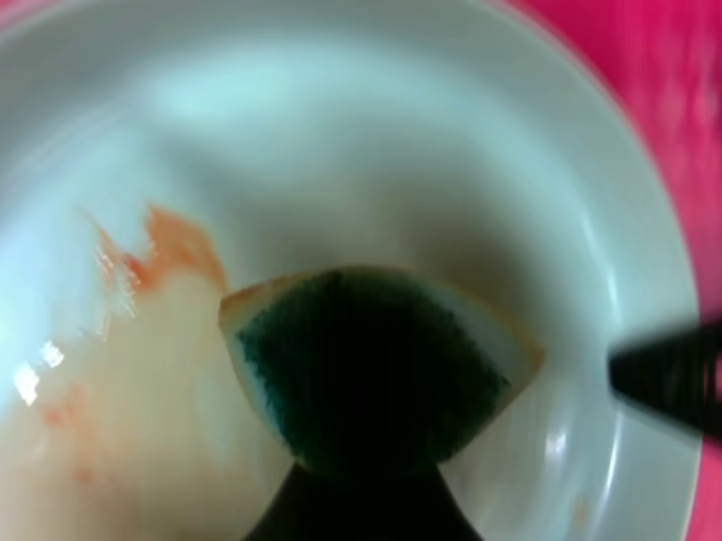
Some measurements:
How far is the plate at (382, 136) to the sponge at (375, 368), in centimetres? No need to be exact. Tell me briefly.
Roughly 6 cm.
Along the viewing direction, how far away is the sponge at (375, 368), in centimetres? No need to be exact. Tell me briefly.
7 cm or so.
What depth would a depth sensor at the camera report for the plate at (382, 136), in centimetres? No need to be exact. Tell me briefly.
Approximately 11 cm.
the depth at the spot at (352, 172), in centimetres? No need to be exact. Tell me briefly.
Close to 11 cm.
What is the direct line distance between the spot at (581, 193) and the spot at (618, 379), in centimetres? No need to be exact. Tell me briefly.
approx 5 cm
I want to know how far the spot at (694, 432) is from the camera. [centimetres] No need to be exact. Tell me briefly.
About 12 cm from the camera.
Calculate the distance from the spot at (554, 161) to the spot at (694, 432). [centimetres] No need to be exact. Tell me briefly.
About 8 cm apart.
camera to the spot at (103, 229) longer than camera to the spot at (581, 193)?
no
